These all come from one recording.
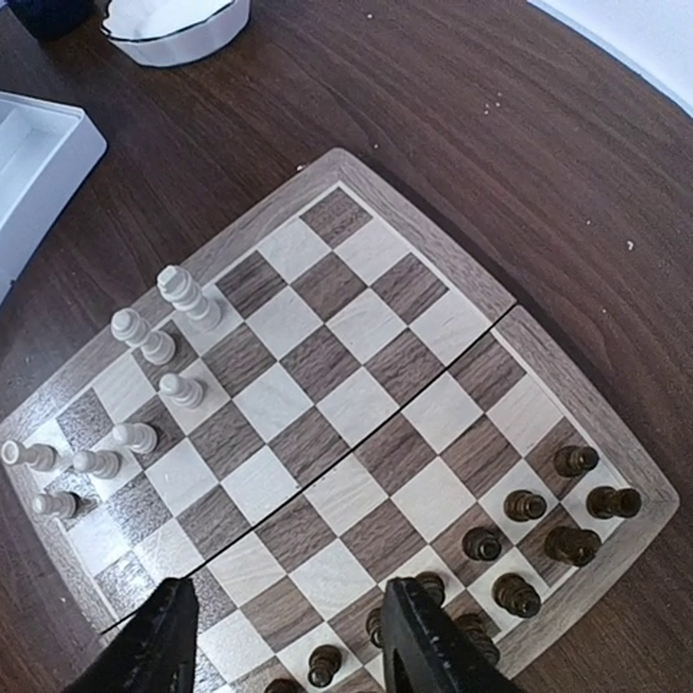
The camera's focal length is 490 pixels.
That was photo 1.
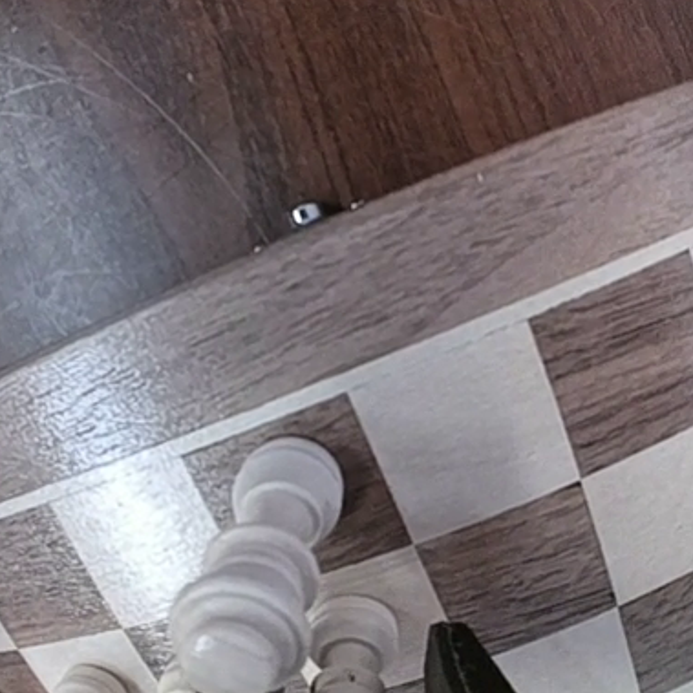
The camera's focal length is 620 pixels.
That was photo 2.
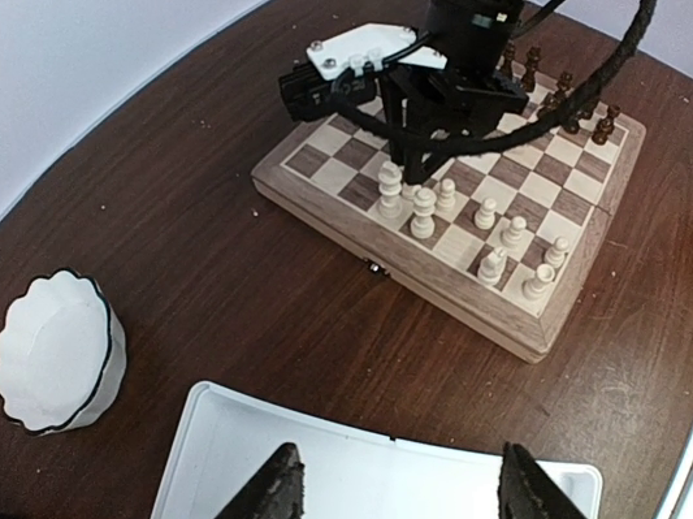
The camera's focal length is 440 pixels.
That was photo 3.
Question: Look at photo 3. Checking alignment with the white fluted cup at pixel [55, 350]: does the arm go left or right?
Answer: Left

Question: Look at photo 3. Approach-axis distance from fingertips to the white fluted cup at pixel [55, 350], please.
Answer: 0.164 m

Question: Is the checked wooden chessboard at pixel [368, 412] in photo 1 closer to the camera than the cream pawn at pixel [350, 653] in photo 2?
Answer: No

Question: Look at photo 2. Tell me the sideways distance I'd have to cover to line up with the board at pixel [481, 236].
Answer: Right: 0.019 m

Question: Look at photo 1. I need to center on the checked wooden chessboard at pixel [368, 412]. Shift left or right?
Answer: Right

